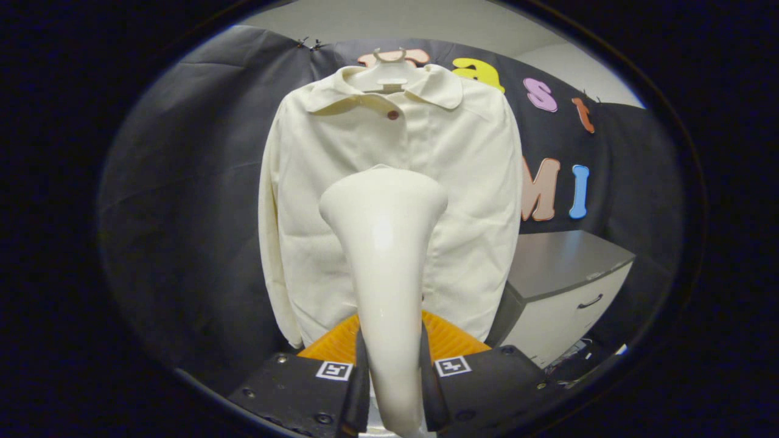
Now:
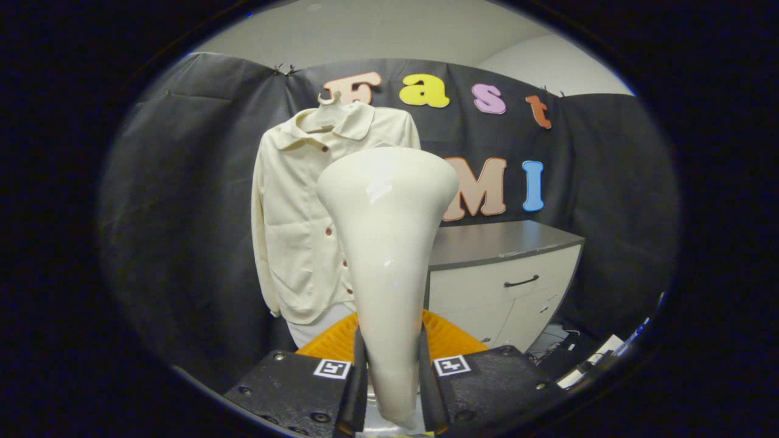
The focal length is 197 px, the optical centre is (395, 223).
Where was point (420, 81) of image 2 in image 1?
[471, 66]
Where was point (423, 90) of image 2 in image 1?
[476, 75]
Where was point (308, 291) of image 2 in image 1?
hidden
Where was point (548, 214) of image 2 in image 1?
[589, 222]
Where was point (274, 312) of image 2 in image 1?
[293, 344]
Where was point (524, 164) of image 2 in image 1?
[574, 168]
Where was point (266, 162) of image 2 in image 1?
[287, 133]
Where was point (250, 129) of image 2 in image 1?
[264, 100]
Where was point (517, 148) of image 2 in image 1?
[567, 150]
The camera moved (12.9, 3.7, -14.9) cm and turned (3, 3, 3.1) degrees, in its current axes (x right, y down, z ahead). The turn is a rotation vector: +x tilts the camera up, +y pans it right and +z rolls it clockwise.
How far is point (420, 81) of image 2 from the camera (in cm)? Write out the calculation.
Match in image 1: (471, 66)
Lens distortion: too large to triangulate
Depth: about 67.7 cm
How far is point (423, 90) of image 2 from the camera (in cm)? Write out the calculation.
Match in image 1: (476, 75)
Lens distortion: too large to triangulate
Depth: about 69.0 cm
